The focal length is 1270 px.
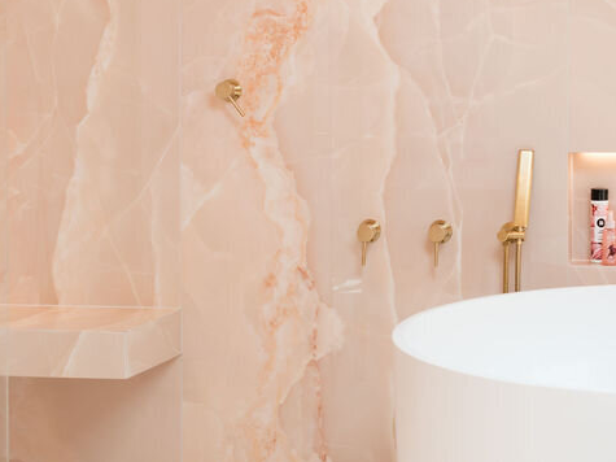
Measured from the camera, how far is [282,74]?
4.05 m

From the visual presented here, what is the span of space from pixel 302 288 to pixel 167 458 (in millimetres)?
713

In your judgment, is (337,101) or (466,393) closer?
(466,393)

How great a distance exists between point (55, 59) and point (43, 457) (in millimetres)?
1282

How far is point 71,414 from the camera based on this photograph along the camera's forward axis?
4.14 m

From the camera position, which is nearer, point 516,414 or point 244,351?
point 516,414

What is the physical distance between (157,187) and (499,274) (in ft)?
3.70

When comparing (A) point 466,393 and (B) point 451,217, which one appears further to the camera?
(B) point 451,217

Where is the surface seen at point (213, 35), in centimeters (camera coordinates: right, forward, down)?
(-30, 408, -62)

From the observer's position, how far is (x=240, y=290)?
410 centimetres

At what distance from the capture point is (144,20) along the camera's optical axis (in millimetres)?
4112

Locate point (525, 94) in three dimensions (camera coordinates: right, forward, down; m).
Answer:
(0.67, 3.92, -0.42)

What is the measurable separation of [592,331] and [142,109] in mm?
1584

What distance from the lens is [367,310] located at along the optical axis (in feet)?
13.2

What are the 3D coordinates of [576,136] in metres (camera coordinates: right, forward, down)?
(0.83, 3.91, -0.29)

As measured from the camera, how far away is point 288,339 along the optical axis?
13.4 feet

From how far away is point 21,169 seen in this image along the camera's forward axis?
13.4ft

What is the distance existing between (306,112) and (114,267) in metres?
0.80

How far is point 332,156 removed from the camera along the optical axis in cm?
403

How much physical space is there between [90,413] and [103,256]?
0.51 m

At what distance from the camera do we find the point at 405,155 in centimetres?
399
